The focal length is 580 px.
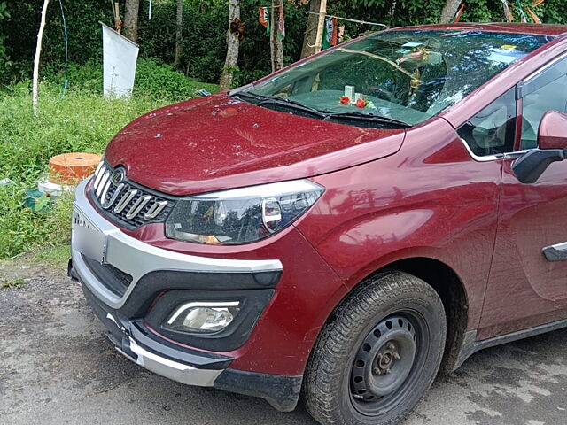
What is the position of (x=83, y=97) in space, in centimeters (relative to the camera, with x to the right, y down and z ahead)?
(-256, -147, 744)

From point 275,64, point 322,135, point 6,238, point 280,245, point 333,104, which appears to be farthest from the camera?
point 275,64

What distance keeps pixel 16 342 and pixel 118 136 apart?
1.25 metres

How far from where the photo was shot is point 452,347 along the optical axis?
2.77m

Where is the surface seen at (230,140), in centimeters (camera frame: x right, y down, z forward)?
(-23, -31, 254)

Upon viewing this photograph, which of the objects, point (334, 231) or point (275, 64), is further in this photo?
point (275, 64)

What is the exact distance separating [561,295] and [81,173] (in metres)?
3.62

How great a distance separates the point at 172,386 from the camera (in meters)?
2.81

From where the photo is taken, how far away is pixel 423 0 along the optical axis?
9.86m

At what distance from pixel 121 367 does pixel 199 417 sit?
0.56 m

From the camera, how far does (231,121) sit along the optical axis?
282 cm

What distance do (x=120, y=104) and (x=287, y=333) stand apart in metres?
5.69

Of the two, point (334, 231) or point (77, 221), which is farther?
point (77, 221)

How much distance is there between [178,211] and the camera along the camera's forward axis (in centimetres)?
216

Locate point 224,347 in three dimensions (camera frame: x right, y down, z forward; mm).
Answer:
(-216, 496, 2137)

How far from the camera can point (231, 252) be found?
6.81ft

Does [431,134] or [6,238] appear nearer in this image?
[431,134]

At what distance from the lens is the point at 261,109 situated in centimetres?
302

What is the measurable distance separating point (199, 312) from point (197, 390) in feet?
2.67

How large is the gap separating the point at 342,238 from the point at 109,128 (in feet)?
14.8

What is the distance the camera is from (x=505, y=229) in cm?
257

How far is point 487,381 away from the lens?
3.07 meters

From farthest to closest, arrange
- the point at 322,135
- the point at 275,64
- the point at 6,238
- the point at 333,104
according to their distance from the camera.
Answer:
1. the point at 275,64
2. the point at 6,238
3. the point at 333,104
4. the point at 322,135
